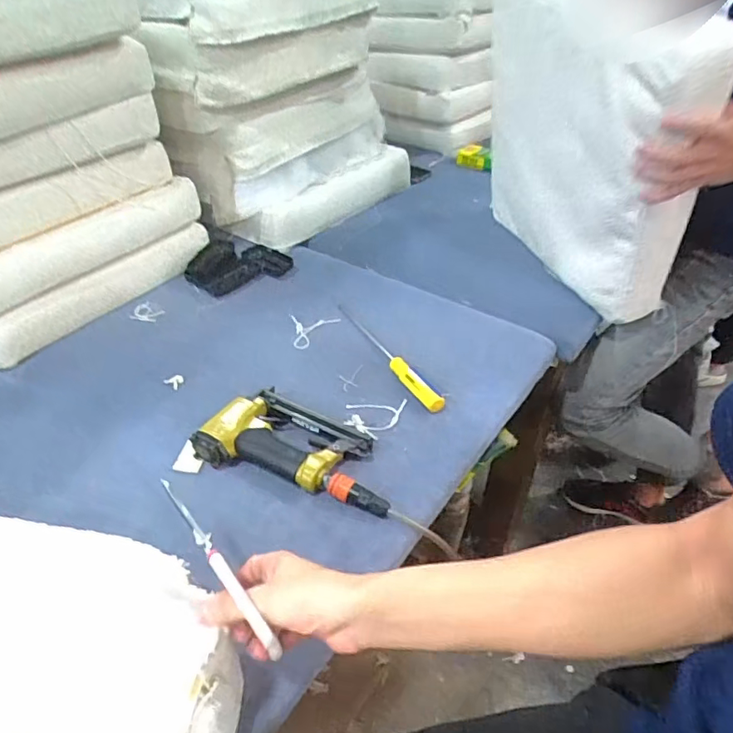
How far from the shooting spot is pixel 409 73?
5.325ft

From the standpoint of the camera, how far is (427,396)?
0.770 metres

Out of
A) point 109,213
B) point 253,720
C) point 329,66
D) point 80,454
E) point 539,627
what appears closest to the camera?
point 539,627

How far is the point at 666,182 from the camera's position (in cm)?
70.5

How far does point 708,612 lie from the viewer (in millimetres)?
375

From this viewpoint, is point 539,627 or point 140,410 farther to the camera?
point 140,410

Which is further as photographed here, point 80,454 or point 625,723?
point 80,454

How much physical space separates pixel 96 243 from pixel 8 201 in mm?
137

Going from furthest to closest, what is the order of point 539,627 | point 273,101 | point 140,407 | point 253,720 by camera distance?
1. point 273,101
2. point 140,407
3. point 253,720
4. point 539,627

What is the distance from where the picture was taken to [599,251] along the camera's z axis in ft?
2.782

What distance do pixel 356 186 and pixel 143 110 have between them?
20.86 inches

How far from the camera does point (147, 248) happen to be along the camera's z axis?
1.006m

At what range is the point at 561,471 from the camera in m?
1.590

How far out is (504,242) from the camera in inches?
46.88

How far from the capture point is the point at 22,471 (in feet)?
2.298

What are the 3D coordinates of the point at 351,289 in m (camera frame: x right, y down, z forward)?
(-0.029, -0.145, 1.030)

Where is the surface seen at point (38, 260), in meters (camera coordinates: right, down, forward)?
(-0.512, -0.165, 0.852)

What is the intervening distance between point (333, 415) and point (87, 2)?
656 mm

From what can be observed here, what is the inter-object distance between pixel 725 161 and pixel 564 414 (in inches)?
18.73

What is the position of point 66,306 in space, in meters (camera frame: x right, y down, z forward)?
(-0.499, -0.100, 0.906)

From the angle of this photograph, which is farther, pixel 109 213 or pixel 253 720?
pixel 109 213

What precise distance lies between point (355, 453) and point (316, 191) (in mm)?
728

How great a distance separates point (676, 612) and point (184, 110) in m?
1.095
